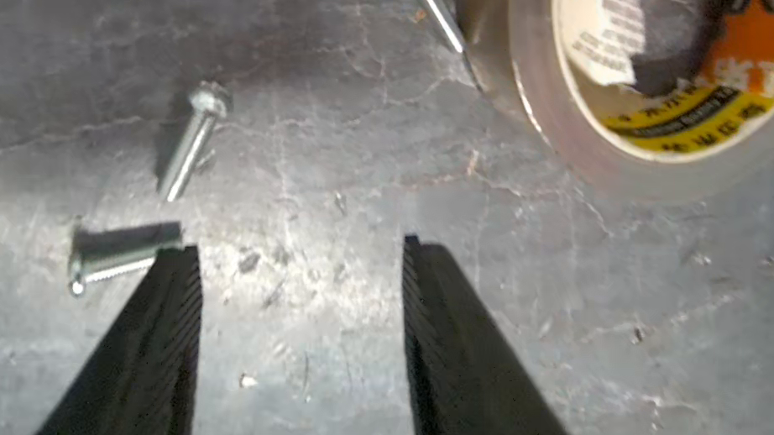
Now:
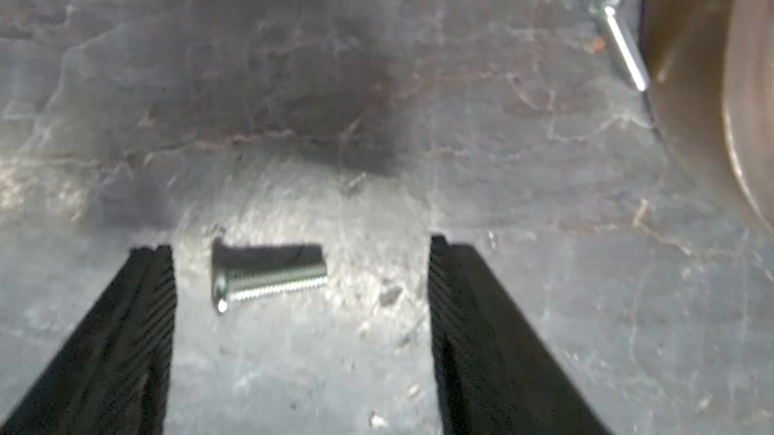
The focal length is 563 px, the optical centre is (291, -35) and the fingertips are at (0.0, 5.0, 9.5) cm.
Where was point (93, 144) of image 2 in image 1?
out of view
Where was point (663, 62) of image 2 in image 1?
[476, 26]
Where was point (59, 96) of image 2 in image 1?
out of view
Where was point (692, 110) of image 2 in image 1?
[499, 68]
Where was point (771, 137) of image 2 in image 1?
[557, 84]
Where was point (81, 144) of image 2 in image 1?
out of view
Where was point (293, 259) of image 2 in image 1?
[151, 237]
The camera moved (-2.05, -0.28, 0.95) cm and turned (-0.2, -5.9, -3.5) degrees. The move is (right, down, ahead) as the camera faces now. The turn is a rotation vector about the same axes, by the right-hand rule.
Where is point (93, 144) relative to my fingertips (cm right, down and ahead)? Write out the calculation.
Match in image 1: out of view, so can't triangulate
Depth by eye ≈ 10.1 cm
Right of the camera ≈ -3.6 cm
Down from the camera ≈ 3.0 cm
From the fingertips = (right, down, depth) − fingertips = (-3.6, 3.0, 10.1) − (0.0, 5.0, 9.5) = (-3.6, -2.0, 0.6) cm
If I closed now, would that point be between the fingertips? maybe
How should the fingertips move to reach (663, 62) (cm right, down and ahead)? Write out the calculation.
Match in image 1: (476, 26)
Lens distortion: small
Corrected for the turn = (476, 26) rotated by (0.2, 5.9, 3.5) degrees = (538, 40)
Disparity in x = 538 − 663 = -125 px
Pixels from centre = 538 − 291 = 247 px
Depth = (focal length × move right − pixels from centre × move ahead) / disparity = (563 × (-2.05) − 247 × 0.95) / (-125) = (-1154.15 − 234.65) / (-125) = -1388.8 / (-125) = 11.1 cm
Right of the camera = (x − centre x) × depth / focal length = (663 − 291) × 11.1 / 563 = 7.3 cm
Down from the camera = (y − centre y) × depth / focal length = (62 − (-35)) × 11.1 / 563 = 1.9 cm
From the fingertips = (right, down, depth) − fingertips = (7.3, 1.9, 11.1) − (0.0, 5.0, 9.5) = (7.3, -3.1, 1.6) cm
If I closed now, would that point be between the fingertips? no
